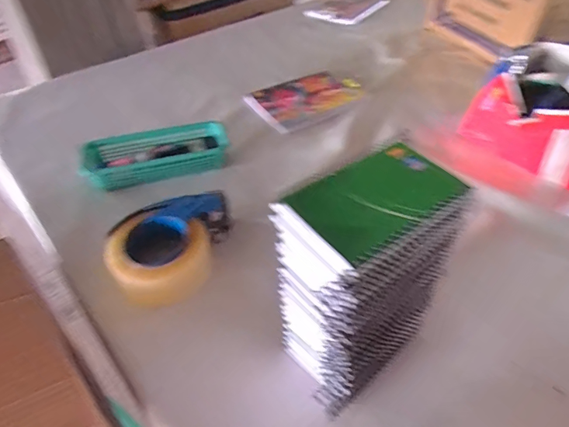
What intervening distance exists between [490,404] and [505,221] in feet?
0.871

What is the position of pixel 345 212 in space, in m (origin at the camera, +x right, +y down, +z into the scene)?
(0.052, -0.001, 0.375)

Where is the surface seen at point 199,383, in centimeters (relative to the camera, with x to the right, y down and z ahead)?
(-12.6, 25.0, 64.7)

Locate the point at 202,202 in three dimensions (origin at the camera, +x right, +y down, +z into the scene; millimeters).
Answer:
(-105, -15, 567)

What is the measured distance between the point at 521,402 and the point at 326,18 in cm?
92.3

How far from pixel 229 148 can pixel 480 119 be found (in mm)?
410

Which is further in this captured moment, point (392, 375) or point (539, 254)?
point (539, 254)

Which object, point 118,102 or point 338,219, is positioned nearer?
point 338,219

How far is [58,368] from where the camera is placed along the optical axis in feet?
1.363

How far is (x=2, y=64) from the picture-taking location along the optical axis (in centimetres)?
181.2

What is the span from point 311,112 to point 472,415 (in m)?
0.556

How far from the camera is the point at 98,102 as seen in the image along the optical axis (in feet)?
3.260

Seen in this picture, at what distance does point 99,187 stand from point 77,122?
0.465 metres

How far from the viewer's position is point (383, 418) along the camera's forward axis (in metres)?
0.437

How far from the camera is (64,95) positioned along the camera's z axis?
893mm

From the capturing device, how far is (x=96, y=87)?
946 mm

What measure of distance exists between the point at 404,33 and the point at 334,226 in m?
0.851

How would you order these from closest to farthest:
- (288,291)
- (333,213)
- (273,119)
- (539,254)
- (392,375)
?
(333,213), (288,291), (392,375), (539,254), (273,119)

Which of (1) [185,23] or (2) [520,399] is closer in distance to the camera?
(2) [520,399]

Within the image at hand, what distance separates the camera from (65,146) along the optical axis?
1.087m

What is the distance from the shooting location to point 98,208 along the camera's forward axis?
2.135 feet

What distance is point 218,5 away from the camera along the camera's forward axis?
46.59 inches

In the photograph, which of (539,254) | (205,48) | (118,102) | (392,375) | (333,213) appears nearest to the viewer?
(333,213)
